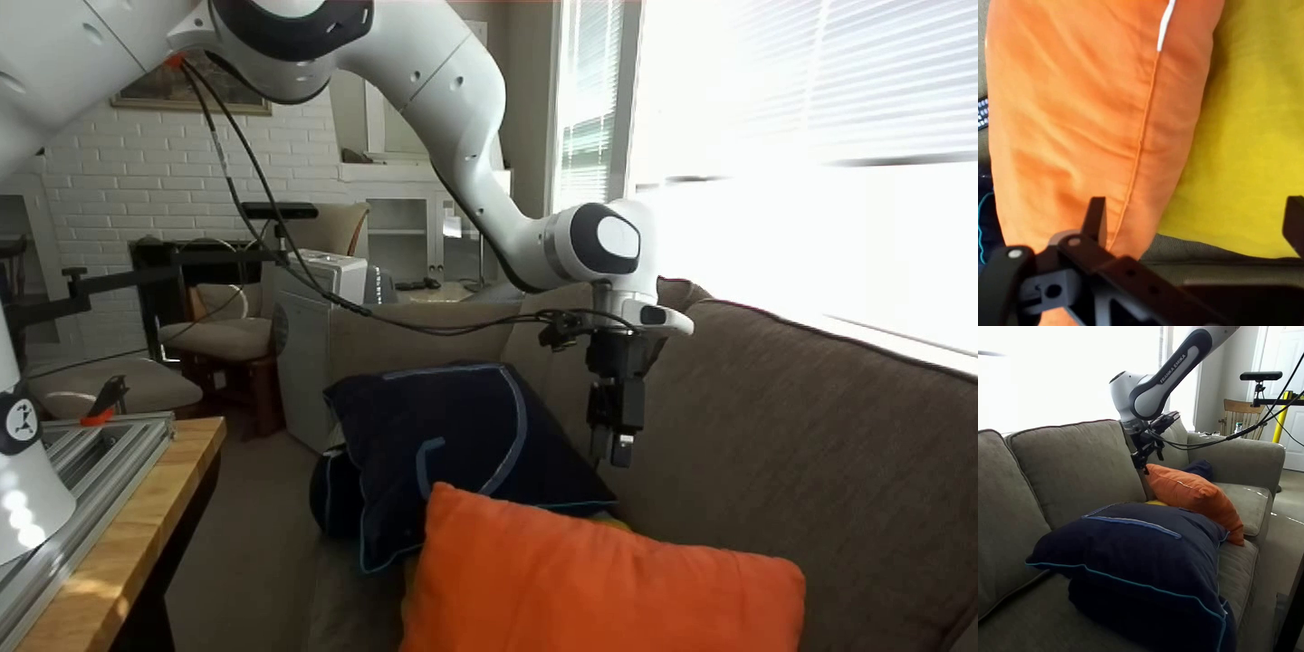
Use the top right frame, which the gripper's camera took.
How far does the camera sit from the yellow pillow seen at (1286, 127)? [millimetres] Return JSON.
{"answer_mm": 280}

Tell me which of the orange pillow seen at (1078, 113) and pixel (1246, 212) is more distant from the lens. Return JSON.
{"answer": "pixel (1246, 212)"}

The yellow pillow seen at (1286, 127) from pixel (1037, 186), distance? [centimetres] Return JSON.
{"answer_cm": 21.5}

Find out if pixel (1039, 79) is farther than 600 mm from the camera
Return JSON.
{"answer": false}

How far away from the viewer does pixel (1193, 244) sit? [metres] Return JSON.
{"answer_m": 0.477}

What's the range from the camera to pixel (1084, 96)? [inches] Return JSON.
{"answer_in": 9.4}

